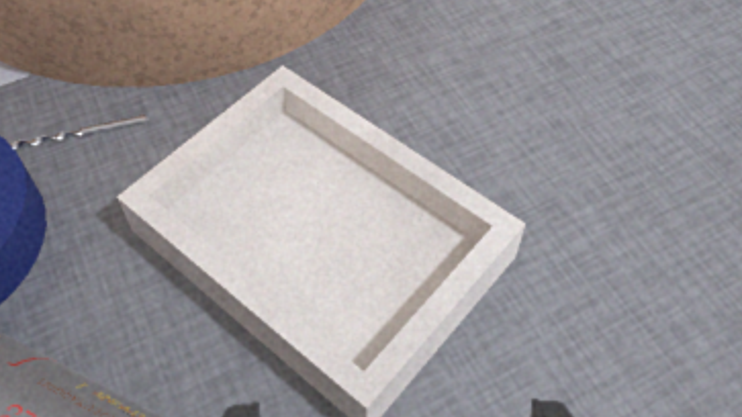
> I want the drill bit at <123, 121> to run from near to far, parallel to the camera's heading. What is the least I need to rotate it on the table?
74 deg
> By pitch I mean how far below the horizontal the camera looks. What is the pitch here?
57 deg
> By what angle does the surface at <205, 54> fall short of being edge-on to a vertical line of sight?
7 deg
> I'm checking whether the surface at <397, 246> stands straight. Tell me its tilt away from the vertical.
90 deg
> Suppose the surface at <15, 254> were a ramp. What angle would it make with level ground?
90 deg
